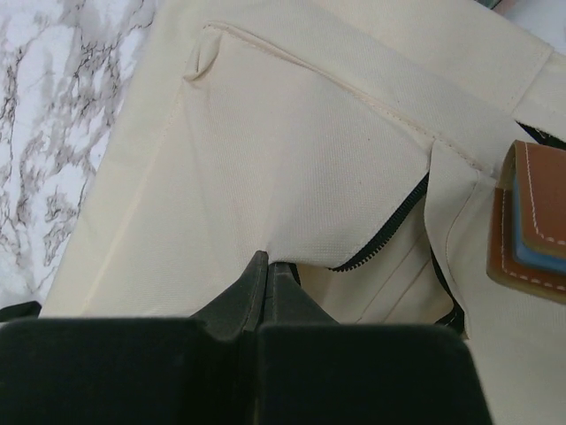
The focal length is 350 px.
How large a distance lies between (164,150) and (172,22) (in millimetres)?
83

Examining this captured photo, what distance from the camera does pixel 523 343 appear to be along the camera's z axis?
179 millimetres

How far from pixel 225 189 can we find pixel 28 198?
0.768 feet

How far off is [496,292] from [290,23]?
7.26 inches

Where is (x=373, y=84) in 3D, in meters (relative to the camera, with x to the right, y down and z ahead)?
(0.046, -0.069, 0.181)

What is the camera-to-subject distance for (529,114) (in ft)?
0.570

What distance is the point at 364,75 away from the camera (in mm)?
184

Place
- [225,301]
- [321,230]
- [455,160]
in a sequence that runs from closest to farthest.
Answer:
[225,301] → [321,230] → [455,160]

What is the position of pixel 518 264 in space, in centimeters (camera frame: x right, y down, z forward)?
(7.2, 1.5, 10.5)

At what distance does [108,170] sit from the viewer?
0.857 feet

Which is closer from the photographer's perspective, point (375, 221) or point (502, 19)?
point (375, 221)

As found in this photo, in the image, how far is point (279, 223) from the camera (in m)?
0.154

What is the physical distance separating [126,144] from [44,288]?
178 mm

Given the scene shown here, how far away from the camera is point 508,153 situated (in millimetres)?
147

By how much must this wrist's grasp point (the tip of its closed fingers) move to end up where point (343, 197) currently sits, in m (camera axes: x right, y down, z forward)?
(0.032, -0.027, 0.005)

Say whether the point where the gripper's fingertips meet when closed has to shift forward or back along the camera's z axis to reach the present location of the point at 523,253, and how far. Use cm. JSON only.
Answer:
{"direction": "back", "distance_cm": 4.7}

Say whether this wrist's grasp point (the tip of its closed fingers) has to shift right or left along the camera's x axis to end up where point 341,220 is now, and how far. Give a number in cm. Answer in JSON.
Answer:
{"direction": "right", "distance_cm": 3.0}

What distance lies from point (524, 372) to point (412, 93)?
0.158 m

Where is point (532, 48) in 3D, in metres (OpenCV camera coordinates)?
(0.128, -0.087, 0.177)

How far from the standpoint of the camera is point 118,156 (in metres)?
0.258

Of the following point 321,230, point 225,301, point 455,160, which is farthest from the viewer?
point 455,160

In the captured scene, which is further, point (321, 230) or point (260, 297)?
point (321, 230)

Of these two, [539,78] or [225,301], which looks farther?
[539,78]

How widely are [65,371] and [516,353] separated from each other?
0.215m

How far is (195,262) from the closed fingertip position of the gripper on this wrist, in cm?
9.5

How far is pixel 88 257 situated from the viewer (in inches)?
10.56

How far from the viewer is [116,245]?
260mm
